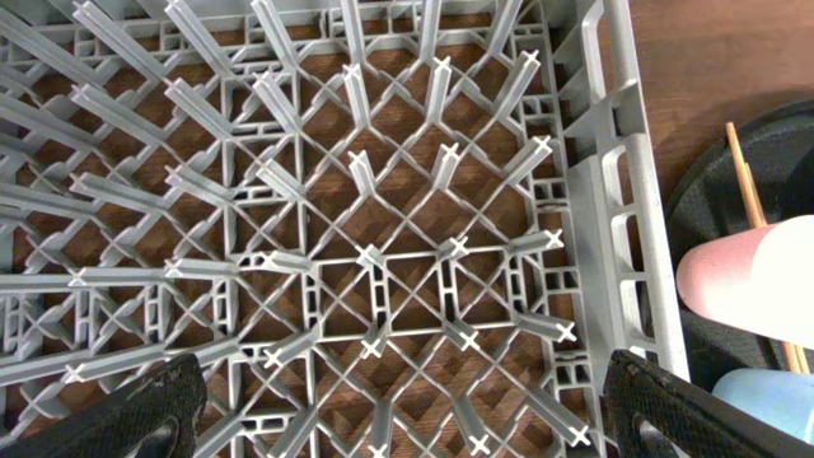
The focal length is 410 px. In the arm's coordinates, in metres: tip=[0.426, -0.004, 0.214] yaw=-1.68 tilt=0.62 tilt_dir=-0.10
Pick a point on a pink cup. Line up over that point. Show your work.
Pink cup: at (752, 275)
Going straight down, the gripper lands at: (407, 321)
Gap right in the picture ~ 0.198 m
Gap up in the picture ~ 0.033 m
Picture right, in the arm's axes = (cos(yaw), sin(yaw)) = (cos(-1.68), sin(-1.68)) = (-0.109, -0.994)
Picture up, in the arm's axes = (-sin(yaw), cos(yaw)) = (0.994, -0.109)
Move = gap right * picture right + gap up * picture up = 0.198 * (-0.109, -0.994) + 0.033 * (0.994, -0.109) = (0.011, -0.200) m
New position = tip + move = (0.426, -0.004) + (0.011, -0.200) = (0.437, -0.204) m
Length of the move = sqrt(0.011**2 + (-0.200)**2) = 0.200 m
Lined up before the move (within 0.02 m)? 0.200 >= 0.02, so no
